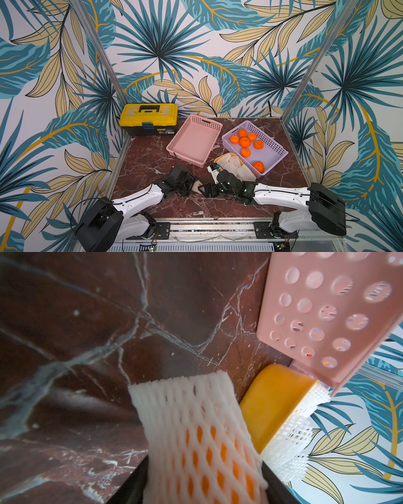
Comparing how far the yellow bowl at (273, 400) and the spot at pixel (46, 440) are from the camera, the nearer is the spot at pixel (46, 440).
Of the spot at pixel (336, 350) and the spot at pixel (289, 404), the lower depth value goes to the spot at pixel (336, 350).
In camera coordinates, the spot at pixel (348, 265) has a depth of 7 centimetres.
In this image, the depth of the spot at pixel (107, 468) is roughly 11 centimetres.
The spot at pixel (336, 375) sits 10 centimetres from the camera.
